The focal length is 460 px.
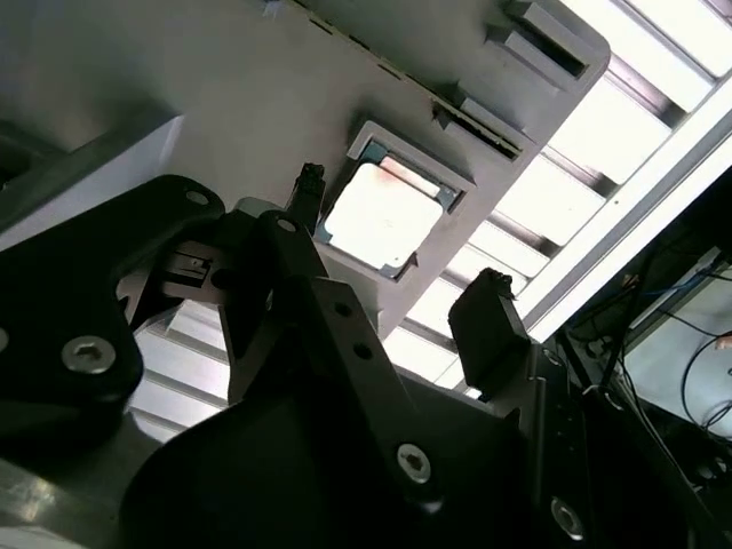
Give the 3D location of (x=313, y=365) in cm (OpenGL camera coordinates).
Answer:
(-0.9, -1.6, -8.0)

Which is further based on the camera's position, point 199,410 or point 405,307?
point 199,410

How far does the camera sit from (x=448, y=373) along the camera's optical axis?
28.5 centimetres

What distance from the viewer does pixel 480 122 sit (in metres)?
0.173

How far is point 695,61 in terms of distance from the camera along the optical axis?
0.188 m

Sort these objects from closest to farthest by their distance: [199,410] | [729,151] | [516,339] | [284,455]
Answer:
[284,455], [516,339], [729,151], [199,410]

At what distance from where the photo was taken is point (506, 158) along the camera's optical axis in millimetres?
180

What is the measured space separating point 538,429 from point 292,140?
0.522 ft

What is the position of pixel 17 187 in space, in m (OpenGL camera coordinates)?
(-0.090, 0.022, -0.117)

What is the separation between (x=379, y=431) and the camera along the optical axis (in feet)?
0.212

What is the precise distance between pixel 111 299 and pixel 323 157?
14.6 centimetres

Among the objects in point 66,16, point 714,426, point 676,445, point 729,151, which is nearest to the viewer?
point 66,16

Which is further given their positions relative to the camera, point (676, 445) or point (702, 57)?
point (676, 445)

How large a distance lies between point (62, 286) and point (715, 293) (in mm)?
1358

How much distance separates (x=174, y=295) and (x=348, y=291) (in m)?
0.039

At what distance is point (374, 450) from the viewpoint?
0.206 ft

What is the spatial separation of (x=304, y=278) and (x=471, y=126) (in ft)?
0.379

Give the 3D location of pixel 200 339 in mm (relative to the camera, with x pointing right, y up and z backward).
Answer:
(-98, -40, -272)

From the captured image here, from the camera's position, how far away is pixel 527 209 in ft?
0.739

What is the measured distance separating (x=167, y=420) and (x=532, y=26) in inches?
12.27

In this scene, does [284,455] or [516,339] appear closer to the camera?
[284,455]

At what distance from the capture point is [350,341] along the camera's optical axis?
0.080 meters

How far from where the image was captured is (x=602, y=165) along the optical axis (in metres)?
0.213
